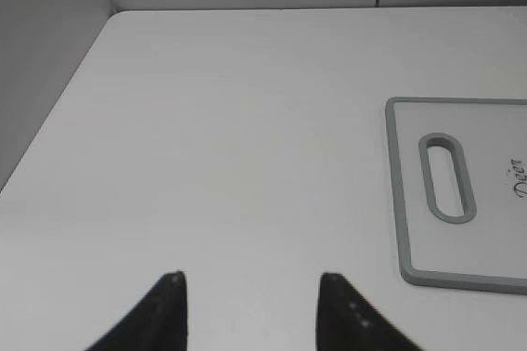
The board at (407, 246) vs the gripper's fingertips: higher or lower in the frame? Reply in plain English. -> The board at (407, 246) is higher in the frame.
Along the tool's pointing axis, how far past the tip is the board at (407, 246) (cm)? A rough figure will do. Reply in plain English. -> 24 cm forward.
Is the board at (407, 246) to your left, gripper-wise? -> No
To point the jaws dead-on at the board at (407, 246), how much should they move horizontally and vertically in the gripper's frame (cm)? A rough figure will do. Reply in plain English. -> You'd move 13 cm right and 11 cm down.
